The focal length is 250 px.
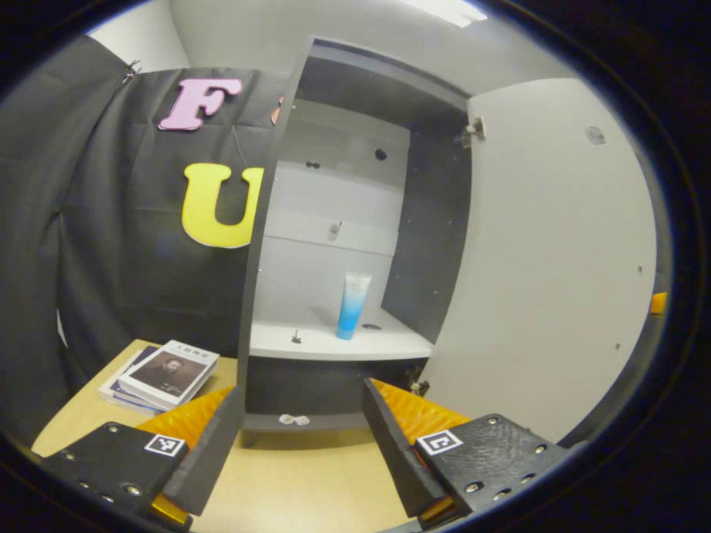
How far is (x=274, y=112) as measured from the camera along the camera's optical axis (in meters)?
0.786

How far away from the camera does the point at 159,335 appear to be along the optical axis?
69.5cm

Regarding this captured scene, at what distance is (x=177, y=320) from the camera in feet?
2.380

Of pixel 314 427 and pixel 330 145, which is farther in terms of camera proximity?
pixel 330 145

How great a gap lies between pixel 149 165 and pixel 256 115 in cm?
47.9

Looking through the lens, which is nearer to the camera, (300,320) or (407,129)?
(300,320)

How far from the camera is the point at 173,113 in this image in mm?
596

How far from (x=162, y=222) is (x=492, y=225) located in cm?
95.3

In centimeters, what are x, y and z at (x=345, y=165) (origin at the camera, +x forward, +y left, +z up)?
(61.6, 1.5, 30.9)

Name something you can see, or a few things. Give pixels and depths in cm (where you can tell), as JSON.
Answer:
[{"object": "wooden table", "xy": [287, 480]}, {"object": "blue-and-white tube", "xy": [352, 305], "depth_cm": 43.0}, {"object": "white shelf", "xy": [340, 342], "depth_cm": 41.5}, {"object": "cabinet", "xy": [271, 217]}]

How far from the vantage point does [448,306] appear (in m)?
0.442

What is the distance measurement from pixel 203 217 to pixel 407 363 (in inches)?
31.97

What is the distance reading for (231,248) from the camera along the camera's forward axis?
790mm

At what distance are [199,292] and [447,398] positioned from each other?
84.6 cm

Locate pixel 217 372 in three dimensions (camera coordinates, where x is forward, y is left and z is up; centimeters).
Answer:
(63.9, 42.8, -40.0)

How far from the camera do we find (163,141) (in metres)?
0.606

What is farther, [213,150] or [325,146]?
[213,150]

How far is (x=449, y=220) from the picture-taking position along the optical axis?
1.560 feet
